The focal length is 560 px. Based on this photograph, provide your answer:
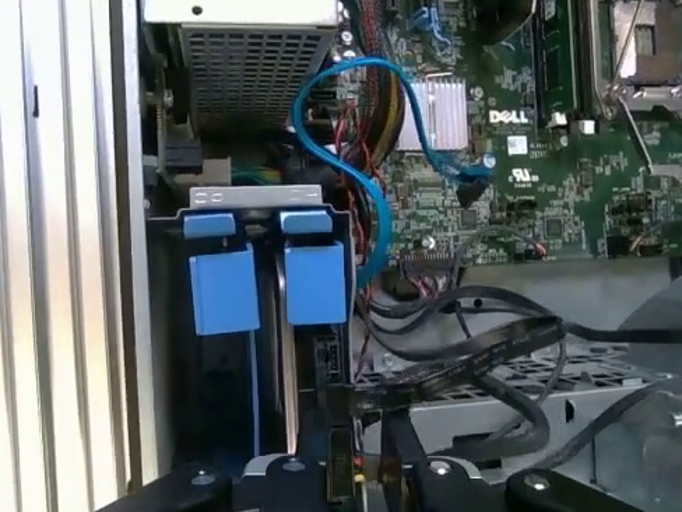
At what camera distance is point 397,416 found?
0.15m

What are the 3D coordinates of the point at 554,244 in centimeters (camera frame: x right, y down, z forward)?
(13.5, -0.7, 35.9)

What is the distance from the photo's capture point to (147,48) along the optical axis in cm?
18.1

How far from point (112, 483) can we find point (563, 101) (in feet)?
1.14

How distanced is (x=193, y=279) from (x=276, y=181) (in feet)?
0.32

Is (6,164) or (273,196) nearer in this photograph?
(273,196)

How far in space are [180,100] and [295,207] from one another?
0.207 feet

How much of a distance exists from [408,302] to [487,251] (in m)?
0.06

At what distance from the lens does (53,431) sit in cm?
30.3

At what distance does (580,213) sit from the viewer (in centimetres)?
36.4

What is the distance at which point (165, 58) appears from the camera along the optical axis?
19.4 centimetres

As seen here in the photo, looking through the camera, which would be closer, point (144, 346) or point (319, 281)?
point (144, 346)

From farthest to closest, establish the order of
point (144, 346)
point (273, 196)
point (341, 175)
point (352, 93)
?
1. point (352, 93)
2. point (341, 175)
3. point (273, 196)
4. point (144, 346)

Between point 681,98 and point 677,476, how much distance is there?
261 mm

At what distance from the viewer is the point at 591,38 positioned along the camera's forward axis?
0.36 metres

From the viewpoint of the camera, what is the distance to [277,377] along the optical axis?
0.19 m

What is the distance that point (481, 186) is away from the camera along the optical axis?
342 mm

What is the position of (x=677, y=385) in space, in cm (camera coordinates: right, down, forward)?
(14.4, 5.6, 24.3)

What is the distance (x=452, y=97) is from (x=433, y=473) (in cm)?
27.2

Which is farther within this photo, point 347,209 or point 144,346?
point 347,209

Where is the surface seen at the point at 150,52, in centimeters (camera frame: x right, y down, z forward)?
(-6.5, -7.0, 18.6)

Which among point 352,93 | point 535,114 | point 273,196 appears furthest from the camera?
point 535,114

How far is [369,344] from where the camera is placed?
336 mm
